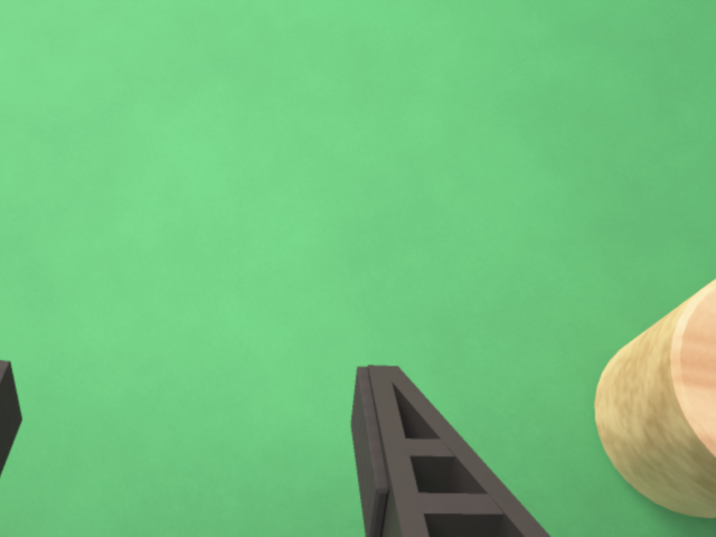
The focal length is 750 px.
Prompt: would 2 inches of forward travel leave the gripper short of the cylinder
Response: No.

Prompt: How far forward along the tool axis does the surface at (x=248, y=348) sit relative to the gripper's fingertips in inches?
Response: 2.9

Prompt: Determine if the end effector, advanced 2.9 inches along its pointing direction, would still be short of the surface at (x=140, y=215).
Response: Yes.

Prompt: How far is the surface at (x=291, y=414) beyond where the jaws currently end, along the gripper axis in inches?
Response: 2.3

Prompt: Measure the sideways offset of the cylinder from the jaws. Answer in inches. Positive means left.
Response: -3.4

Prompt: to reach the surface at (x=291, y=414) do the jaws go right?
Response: Yes.

